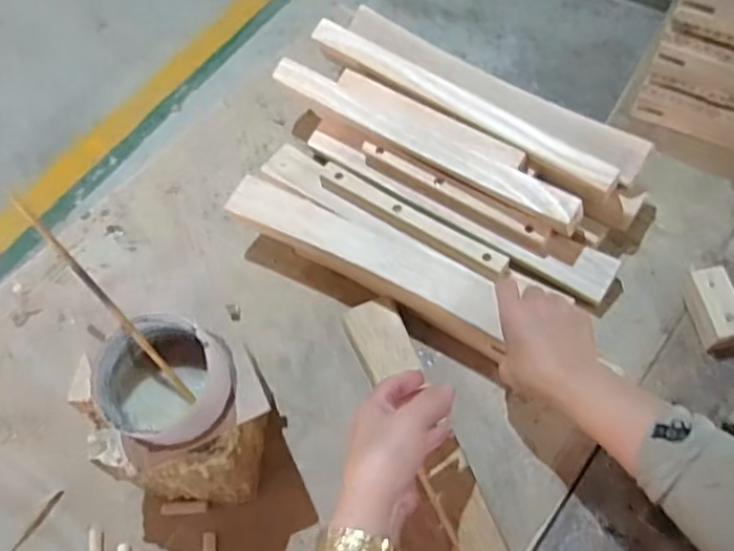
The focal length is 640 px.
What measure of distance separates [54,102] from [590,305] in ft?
6.479

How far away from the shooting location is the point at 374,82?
0.721 meters

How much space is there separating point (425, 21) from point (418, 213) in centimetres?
178.3

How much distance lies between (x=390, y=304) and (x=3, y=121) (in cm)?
186.3

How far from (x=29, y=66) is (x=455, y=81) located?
1949 millimetres

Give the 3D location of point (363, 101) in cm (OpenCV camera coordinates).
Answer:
(-0.4, -19.4, 72.0)

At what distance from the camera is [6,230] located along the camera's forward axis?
6.025ft

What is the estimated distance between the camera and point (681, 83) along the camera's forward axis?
1.613 metres

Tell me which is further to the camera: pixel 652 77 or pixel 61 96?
pixel 61 96

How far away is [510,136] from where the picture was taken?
2.142 feet

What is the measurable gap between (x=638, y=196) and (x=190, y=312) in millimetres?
461

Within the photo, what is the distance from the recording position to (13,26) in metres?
2.270

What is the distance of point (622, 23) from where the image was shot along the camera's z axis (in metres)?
2.228

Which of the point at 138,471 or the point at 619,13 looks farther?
the point at 619,13

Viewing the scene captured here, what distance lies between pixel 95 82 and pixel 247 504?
193.4cm

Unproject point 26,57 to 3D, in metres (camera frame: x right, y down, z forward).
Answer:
(-1.128, -0.723, 2.182)

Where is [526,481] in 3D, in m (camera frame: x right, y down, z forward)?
(0.145, 0.187, 0.569)

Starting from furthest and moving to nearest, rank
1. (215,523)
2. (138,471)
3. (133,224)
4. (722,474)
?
(133,224) → (215,523) → (138,471) → (722,474)

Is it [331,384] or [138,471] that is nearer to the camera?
[138,471]

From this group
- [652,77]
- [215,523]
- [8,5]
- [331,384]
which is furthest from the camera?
[8,5]

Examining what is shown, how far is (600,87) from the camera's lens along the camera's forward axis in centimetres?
192.5

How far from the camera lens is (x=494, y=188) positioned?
0.648m

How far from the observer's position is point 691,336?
2.051 ft
